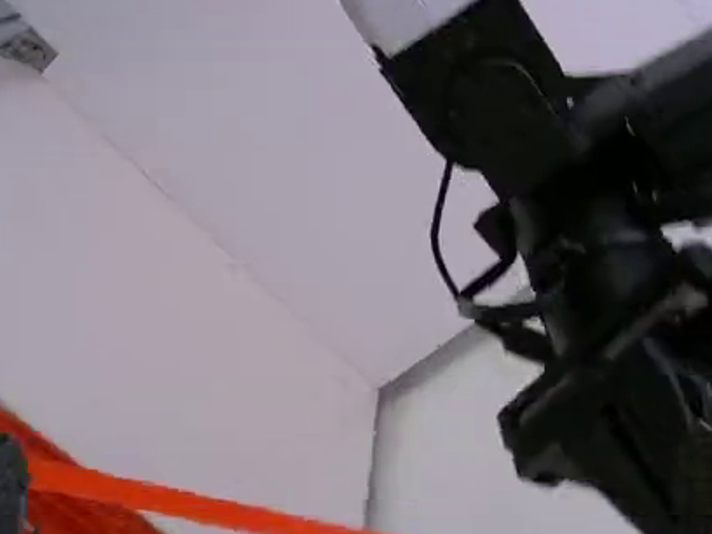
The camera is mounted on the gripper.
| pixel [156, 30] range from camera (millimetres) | 778 |
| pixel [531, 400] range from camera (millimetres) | 246 |
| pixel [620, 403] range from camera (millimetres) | 213 |
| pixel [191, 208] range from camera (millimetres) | 880 |
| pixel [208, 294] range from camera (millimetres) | 822 |
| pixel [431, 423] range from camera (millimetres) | 891 |
